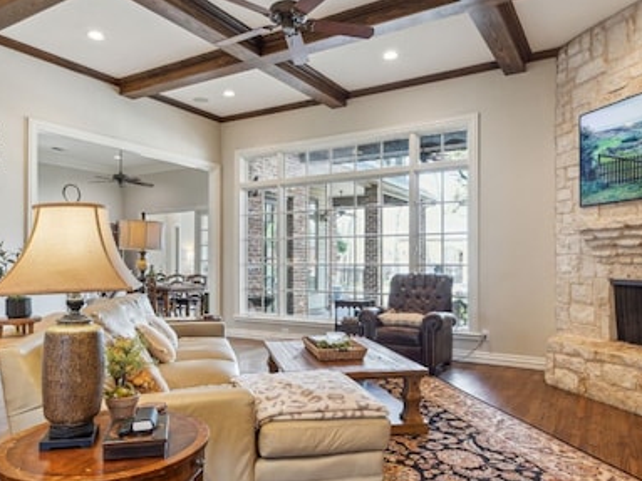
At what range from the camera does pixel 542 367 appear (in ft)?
17.1

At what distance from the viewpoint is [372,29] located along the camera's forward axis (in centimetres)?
397

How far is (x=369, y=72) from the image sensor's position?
231 inches

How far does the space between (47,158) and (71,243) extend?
8.57 metres

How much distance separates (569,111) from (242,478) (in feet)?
15.3

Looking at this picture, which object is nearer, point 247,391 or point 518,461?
point 247,391

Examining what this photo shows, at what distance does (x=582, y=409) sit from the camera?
389 centimetres

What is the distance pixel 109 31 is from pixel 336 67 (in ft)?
7.82

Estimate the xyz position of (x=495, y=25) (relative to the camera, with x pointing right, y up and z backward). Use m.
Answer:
(1.48, 1.82, -4.37)

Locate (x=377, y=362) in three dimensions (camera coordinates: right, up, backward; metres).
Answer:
(0.39, -0.86, -3.44)

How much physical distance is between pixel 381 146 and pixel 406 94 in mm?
713

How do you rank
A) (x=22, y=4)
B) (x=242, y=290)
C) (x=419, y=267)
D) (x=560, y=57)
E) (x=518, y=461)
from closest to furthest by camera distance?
1. (x=518, y=461)
2. (x=22, y=4)
3. (x=560, y=57)
4. (x=419, y=267)
5. (x=242, y=290)

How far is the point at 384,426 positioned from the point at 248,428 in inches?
23.7

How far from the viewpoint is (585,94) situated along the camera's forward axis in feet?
15.8

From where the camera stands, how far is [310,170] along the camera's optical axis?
714 centimetres

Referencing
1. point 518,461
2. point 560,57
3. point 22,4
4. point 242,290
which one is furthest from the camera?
point 242,290

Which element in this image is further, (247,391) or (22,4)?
(22,4)

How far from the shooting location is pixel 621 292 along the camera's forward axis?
448 centimetres

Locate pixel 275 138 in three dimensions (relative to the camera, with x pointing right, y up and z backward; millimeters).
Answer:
(-672, 1466, -7192)

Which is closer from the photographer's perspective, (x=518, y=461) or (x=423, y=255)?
(x=518, y=461)

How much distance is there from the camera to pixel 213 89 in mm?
6336

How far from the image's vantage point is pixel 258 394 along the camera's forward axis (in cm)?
229

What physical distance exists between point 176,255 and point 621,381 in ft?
27.9
